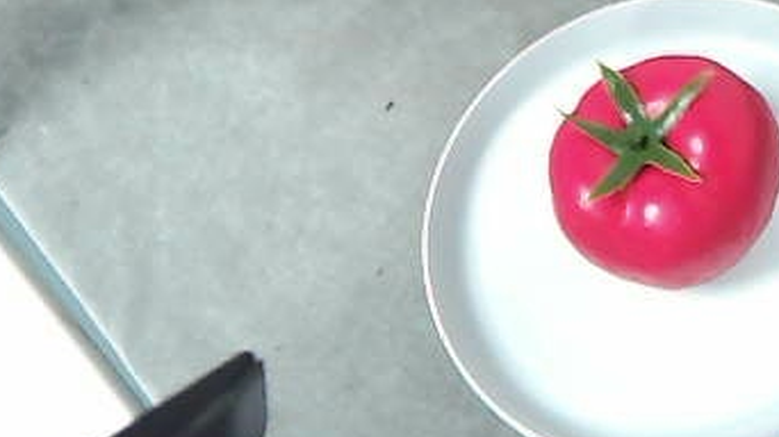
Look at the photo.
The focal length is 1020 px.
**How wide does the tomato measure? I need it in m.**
0.074 m

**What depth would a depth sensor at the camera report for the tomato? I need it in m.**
0.329 m

